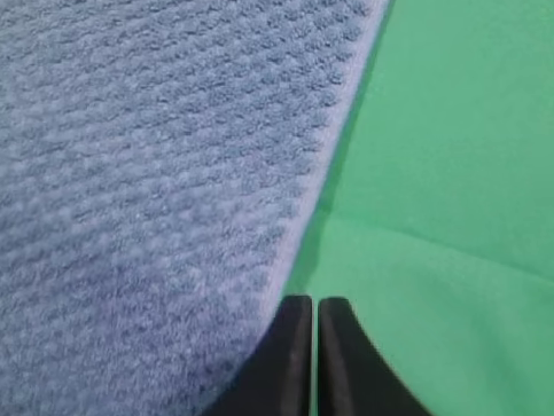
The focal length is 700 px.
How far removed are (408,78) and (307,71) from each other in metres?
0.036

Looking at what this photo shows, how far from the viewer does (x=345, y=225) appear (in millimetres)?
240

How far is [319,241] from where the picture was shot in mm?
240

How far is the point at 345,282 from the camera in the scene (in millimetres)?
237

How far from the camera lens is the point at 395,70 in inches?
9.50

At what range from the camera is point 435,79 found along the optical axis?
24.0cm

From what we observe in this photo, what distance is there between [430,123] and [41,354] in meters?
0.152

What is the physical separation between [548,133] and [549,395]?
8.7cm

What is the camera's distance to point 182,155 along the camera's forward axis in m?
0.238

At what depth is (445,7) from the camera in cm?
24.1

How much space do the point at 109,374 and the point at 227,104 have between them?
0.098 meters

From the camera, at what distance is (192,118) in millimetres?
239

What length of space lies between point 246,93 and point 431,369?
112mm

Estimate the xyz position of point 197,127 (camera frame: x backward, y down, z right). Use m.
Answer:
(-0.239, -0.027, -0.027)

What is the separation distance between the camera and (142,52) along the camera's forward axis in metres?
0.244

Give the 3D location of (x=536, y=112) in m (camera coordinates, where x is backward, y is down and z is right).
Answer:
(-0.235, -0.032, 0.088)

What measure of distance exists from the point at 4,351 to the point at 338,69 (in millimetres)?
147

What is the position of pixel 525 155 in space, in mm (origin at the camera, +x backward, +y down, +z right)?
(-235, -18, 84)
